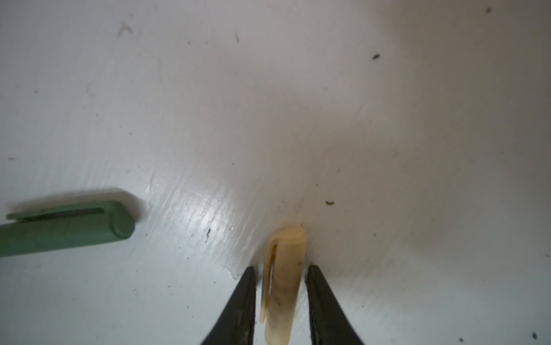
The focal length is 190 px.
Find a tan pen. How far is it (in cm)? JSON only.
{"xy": [285, 254], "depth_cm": 8.3}
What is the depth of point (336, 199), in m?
0.089
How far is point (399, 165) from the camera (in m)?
0.085
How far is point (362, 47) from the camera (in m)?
0.074
